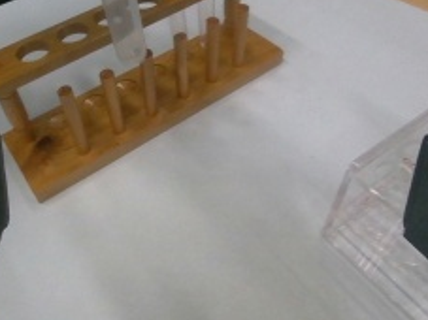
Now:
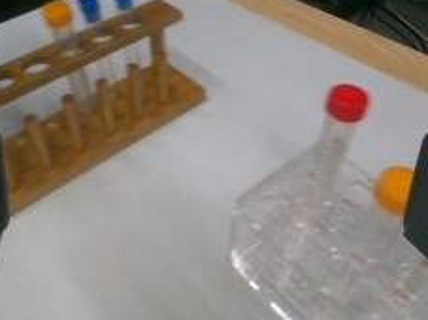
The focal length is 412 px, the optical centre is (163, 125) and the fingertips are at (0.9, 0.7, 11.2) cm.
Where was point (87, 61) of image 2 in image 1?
[162, 15]
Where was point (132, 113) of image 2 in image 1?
[207, 75]
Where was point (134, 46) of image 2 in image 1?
[209, 0]
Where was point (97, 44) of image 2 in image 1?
out of view
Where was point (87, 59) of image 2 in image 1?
[162, 12]
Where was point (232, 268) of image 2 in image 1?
[330, 240]
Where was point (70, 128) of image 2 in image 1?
[144, 88]
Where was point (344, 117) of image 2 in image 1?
out of view
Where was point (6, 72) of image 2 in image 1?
[79, 24]
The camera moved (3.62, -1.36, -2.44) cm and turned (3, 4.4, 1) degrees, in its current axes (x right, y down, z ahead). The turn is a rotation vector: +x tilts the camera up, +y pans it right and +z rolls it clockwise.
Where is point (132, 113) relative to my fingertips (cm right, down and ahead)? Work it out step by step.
In image 1: (207, 75)
Lens distortion: small
With the camera's turn undone = (207, 75) rotated by (-3, -4.4, -1) degrees = (174, 97)
Parallax in x = 174 - 132 = 42 px
Pixels from centre = 174 - 163 = 11 px
Depth = (focal length * move right - pixels from centre * move ahead) / parallax = (412 * 3.62 - 11 * (-2.44)) / 42 = (1491.44 - (-26.84)) / 42 = 1518.28 / 42 = 36.1 cm
Right of the camera = (x - centre x) * depth / focal length = (132 - 163) * 36.1 / 412 = -2.7 cm
Down from the camera = (y - centre y) * depth / focal length = (113 - 125) * 36.1 / 412 = -1.1 cm
From the fingertips = (right, down, depth) - fingertips = (-2.7, -1.1, 36.1) - (0.9, 0.7, 11.2) = (-3.6, -1.8, 24.9) cm
Is that point where the fingertips would close? no
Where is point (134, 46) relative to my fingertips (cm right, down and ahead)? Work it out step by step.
In image 1: (209, 0)
Lens distortion: small
With the camera's turn undone = (209, 0) rotated by (-3, -4.4, -1) degrees = (175, 23)
Parallax in x = 175 - 134 = 41 px
Pixels from centre = 175 - 163 = 12 px
Depth = (focal length * move right - pixels from centre * move ahead) / parallax = (412 * 3.62 - 12 * (-2.44)) / 41 = (1491.44 - (-29.28)) / 41 = 1520.72 / 41 = 37.1 cm
Right of the camera = (x - centre x) * depth / focal length = (134 - 163) * 37.1 / 412 = -2.6 cm
Down from the camera = (y - centre y) * depth / focal length = (46 - 125) * 37.1 / 412 = -7.1 cm
From the fingertips = (right, down, depth) - fingertips = (-2.6, -7.1, 37.1) - (0.9, 0.7, 11.2) = (-3.5, -7.8, 25.9) cm
Is that point where the fingertips would close? no
